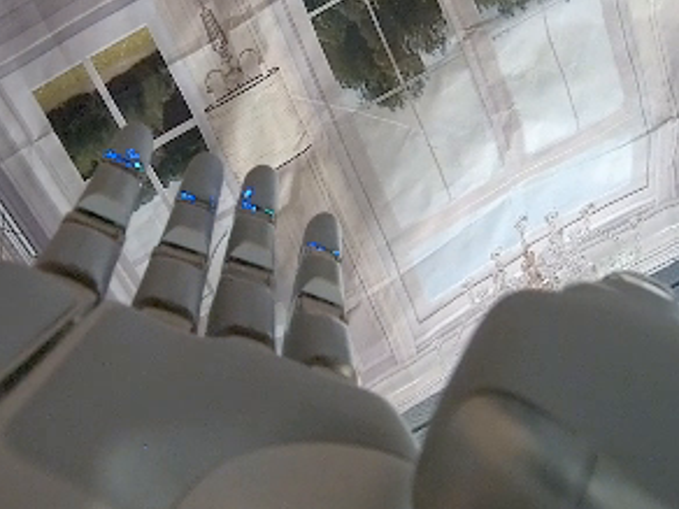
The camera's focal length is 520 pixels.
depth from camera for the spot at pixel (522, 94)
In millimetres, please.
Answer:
705 mm, roughly.
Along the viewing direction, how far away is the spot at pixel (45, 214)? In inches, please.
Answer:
Somewhere near 25.3 in.
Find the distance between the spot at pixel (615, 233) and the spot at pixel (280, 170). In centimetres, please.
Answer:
I'd say 54.0 cm.
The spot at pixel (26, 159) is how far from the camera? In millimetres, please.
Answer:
613 mm.
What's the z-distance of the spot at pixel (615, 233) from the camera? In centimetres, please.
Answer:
Roughly 87.6 cm.
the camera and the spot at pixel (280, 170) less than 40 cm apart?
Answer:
No
